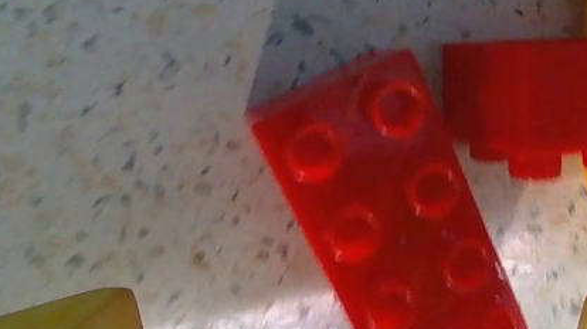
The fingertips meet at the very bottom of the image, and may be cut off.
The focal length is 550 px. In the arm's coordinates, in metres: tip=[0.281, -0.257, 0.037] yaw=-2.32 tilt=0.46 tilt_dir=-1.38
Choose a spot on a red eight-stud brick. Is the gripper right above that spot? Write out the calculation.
Red eight-stud brick: pixel (386, 221)
Where the gripper would land: (350, 308)
Offset right in the picture ≈ 0.006 m
Offset up in the picture ≈ 0.015 m
Picture right, in the arm's axes = (cos(yaw), sin(yaw)) = (cos(-2.32), sin(-2.32)) = (-0.681, -0.732)
Picture up, in the arm's axes = (-sin(yaw), cos(yaw)) = (0.732, -0.681)
Move = offset right * picture right + offset up * picture up = 0.006 * (-0.681, -0.732) + 0.015 * (0.732, -0.681) = (0.007, -0.015) m
Target = tip + move = (0.281, -0.257) + (0.007, -0.015) = (0.288, -0.272) m
Distance to move = sqrt(0.007^2 + (-0.015)^2) = 0.017 m
Lined up (within 0.02 m)? 0.017 < 0.02, so yes
